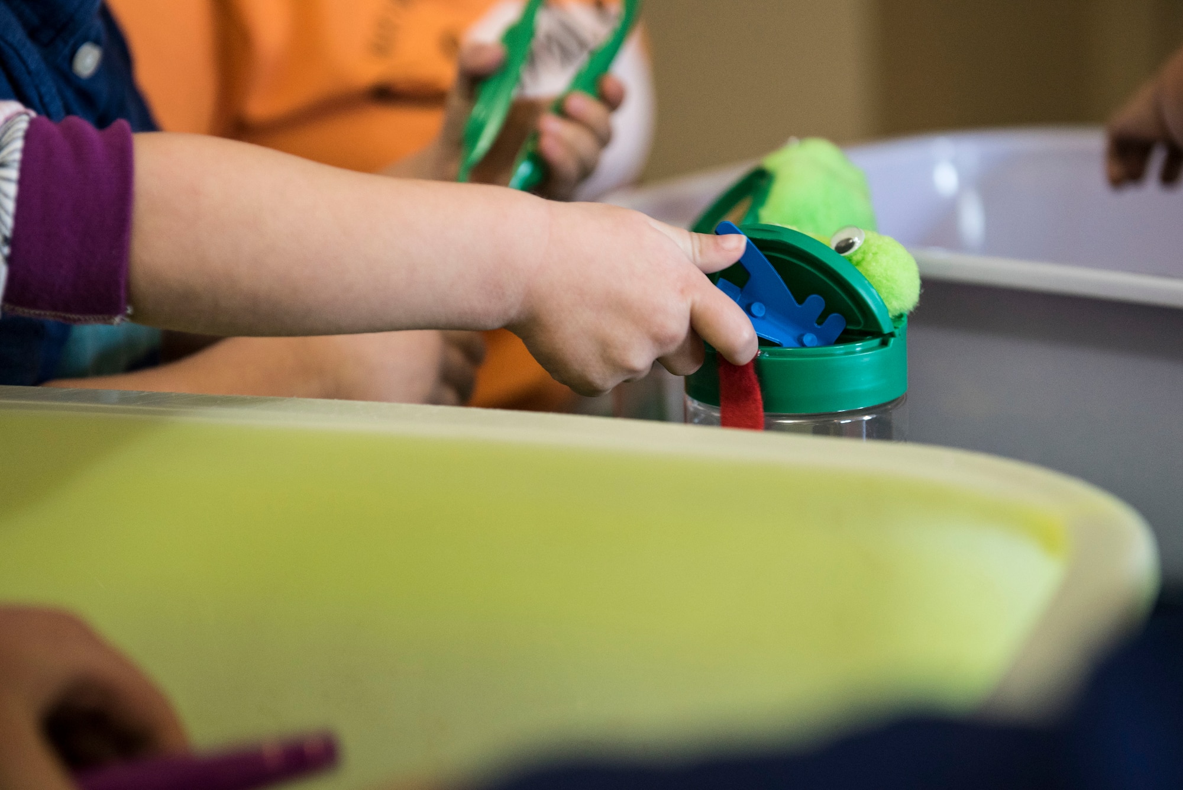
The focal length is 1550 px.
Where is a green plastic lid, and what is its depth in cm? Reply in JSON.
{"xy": [830, 364], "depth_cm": 46.2}
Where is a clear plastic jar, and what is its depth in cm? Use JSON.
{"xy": [823, 423], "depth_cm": 48.1}
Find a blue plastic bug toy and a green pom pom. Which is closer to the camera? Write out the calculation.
Blue plastic bug toy: at (778, 303), depth: about 47.2 cm
Green pom pom: at (816, 189), depth: about 56.1 cm
Comparison: 47.2 < 56.1
Closer to the camera: blue plastic bug toy
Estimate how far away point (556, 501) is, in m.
0.397
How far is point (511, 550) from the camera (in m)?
0.397
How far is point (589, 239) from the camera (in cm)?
45.7
